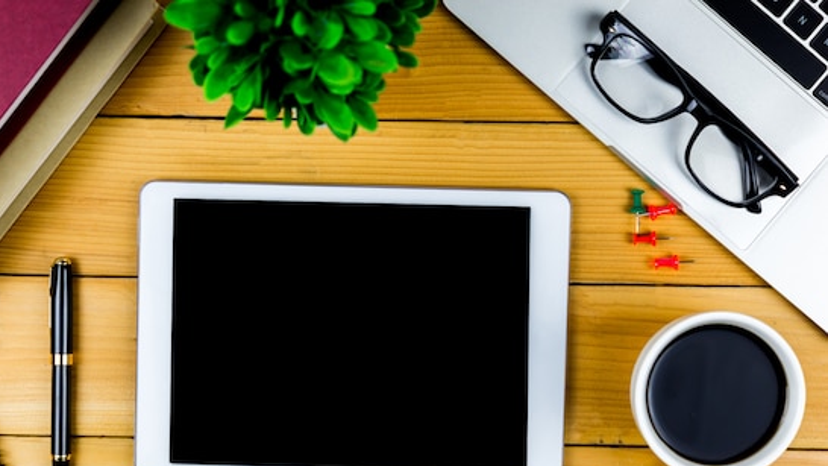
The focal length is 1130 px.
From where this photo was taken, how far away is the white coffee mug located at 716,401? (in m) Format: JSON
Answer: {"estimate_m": 0.609}
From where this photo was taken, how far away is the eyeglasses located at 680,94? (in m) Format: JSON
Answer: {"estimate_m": 0.614}
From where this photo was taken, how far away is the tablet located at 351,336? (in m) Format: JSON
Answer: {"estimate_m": 0.619}
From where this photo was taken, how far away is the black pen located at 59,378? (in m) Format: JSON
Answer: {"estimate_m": 0.641}
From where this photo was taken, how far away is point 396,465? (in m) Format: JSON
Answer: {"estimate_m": 0.626}
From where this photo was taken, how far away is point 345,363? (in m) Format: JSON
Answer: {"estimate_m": 0.620}
